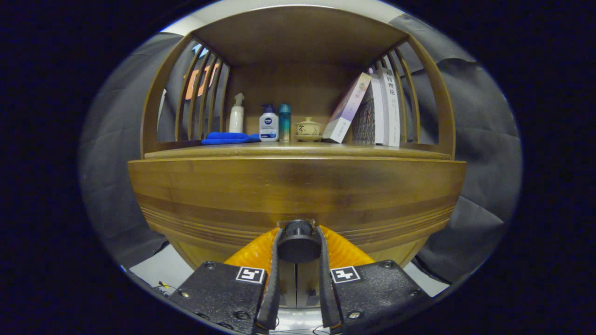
Question: Pixel (287,104) closer than 30 inches to the lens?
Answer: yes

Question: Need to know the nearer one: the countertop at (298,151) or the slim teal bottle at (284,122).
Answer: the countertop

Question: Estimate the distance from the camera to pixel (282,64).
Answer: approximately 18.1 inches

Question: How far back from the lens is the folded blue cloth at (228,137)?
Answer: approximately 14.7 inches

